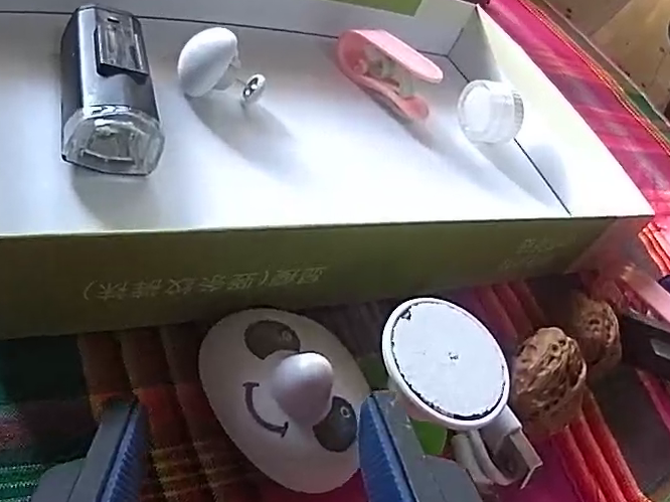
If rows were numbered upward starting from the bottom edge, which of the pink clip or the white knob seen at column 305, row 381 would be in a lower-numbered row?
=> the white knob
Advising a photographer using on-camera flash on two matching objects: which risks being overexposed, the pink clip or the white knob?
=> the white knob
